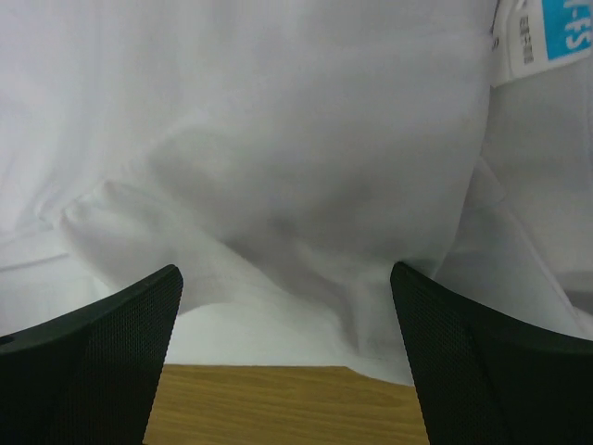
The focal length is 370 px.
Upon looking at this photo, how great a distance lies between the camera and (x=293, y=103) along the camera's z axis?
131 millimetres

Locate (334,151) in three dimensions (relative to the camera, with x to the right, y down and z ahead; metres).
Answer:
(0.013, -0.027, 0.133)

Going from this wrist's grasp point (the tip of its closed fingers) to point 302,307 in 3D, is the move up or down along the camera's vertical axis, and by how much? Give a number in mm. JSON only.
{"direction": "down", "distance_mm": 19}

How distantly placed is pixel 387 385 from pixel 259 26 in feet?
0.571

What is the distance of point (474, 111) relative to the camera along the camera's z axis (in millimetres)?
112

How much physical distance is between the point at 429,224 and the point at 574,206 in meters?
0.045

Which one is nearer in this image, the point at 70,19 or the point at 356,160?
the point at 356,160

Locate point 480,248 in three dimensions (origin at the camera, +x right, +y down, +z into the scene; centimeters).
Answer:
(6.8, 0.9, 13.5)

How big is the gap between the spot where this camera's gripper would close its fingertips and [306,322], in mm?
41

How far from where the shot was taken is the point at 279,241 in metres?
0.162

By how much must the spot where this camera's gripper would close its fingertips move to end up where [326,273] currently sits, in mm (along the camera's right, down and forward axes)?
(18, 2, 13)

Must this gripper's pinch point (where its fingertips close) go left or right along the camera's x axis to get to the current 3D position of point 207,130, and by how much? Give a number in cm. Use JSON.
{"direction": "left", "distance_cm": 3.2}

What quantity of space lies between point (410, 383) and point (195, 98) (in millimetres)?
160

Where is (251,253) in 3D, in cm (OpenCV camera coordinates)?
(-2.2, 1.4, 17.1)

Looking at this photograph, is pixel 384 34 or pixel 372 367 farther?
pixel 372 367

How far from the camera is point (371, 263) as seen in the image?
0.152m

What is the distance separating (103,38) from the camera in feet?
0.502

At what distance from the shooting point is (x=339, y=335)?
0.561 ft

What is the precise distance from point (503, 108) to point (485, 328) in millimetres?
70

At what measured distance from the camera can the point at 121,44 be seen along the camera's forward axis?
15.1cm

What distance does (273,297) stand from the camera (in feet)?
0.582

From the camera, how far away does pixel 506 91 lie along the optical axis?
109 millimetres

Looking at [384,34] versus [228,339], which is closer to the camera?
[384,34]

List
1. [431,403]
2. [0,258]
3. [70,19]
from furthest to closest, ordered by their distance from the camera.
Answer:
1. [0,258]
2. [70,19]
3. [431,403]

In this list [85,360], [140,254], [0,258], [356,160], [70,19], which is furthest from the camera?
[0,258]

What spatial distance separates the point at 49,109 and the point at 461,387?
0.710ft

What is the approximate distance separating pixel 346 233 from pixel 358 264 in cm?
1.6
